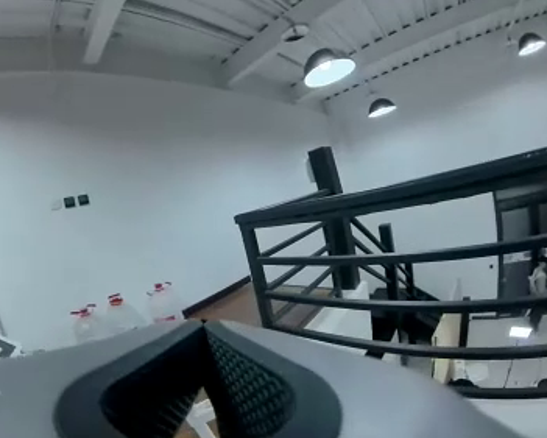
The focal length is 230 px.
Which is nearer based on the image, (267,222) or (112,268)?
(267,222)

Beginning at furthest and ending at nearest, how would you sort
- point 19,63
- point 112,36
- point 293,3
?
point 293,3 > point 112,36 > point 19,63

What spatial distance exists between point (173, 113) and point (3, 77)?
1.768m

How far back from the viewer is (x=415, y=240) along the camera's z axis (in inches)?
204.66

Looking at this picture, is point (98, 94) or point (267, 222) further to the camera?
point (98, 94)

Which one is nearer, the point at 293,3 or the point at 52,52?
the point at 52,52

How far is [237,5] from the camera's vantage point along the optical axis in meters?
1.926

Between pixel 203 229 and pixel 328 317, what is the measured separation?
1.567m

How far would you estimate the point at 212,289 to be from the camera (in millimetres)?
2581

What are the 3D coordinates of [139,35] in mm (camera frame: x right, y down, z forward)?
(-1297, -1968, 1784)

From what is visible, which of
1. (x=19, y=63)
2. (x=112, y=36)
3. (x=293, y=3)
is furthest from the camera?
(x=293, y=3)

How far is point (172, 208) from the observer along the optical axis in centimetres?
225.1

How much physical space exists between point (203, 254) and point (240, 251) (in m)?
0.580

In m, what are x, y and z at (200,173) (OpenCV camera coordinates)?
(-0.824, -0.521, 2.563)

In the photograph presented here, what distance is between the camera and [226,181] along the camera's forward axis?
2.884 m

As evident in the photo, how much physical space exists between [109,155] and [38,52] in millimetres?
1261

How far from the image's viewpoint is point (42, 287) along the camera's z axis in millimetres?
1244

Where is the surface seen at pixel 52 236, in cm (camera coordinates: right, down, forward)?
(-171.9, 17.1, 133.5)

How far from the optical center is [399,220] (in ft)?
17.477

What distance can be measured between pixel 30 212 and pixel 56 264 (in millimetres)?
476

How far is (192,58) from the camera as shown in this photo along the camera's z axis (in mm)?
2571

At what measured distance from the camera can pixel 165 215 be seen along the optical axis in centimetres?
219.1

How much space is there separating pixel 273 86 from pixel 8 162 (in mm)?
4124
